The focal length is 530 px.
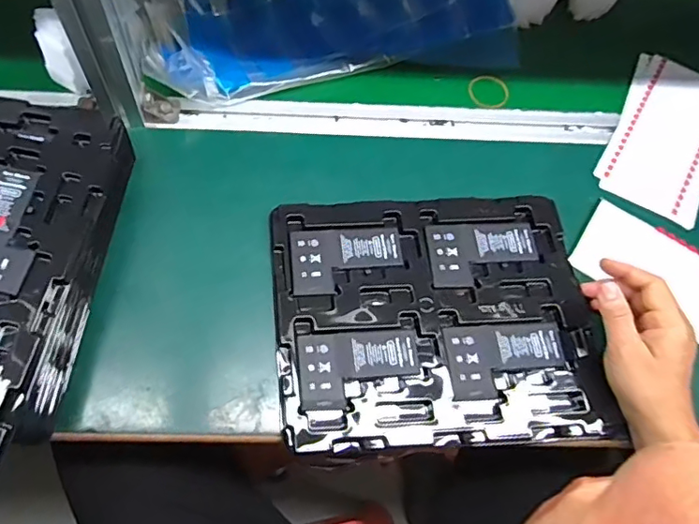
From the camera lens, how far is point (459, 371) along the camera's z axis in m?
0.480

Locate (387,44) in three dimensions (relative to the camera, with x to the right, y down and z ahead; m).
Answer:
(0.041, -0.249, 0.596)

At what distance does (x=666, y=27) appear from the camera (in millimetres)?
928

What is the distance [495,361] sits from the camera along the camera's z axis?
1.600 feet

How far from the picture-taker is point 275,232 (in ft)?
1.609

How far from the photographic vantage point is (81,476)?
534 mm

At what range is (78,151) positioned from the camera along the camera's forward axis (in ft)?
1.396

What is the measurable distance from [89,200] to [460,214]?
0.341 meters

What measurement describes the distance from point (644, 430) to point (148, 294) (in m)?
0.427

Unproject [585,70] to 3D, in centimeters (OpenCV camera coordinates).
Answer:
(43.6, -36.5, 104.4)

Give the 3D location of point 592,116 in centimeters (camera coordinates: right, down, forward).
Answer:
(26.3, -16.3, 61.5)

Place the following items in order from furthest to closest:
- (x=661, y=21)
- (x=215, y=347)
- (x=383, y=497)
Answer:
(x=383, y=497) > (x=661, y=21) > (x=215, y=347)

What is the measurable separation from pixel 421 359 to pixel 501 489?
0.322 m

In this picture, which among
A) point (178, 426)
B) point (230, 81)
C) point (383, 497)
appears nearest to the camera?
point (178, 426)

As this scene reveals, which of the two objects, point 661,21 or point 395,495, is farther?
point 395,495

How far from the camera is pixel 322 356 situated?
0.462m

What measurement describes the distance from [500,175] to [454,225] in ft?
0.283

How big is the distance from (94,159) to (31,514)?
34.4cm

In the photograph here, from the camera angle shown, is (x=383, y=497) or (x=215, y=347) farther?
(x=383, y=497)

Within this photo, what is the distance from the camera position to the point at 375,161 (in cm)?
55.7

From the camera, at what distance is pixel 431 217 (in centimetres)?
52.3

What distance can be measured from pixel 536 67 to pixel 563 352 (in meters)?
0.748

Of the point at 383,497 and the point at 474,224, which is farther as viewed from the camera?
the point at 383,497
